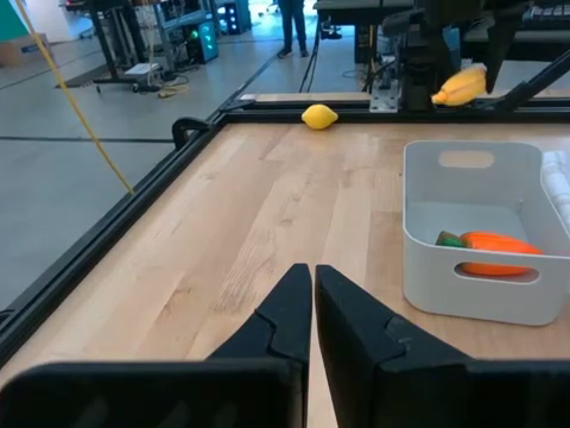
Set the gripper width for the yellow banana located at (x=462, y=87): how wide is it? -> 1.3 inches
What is the distance between the camera and the yellow banana located at (x=462, y=87)? -> 16.5 inches
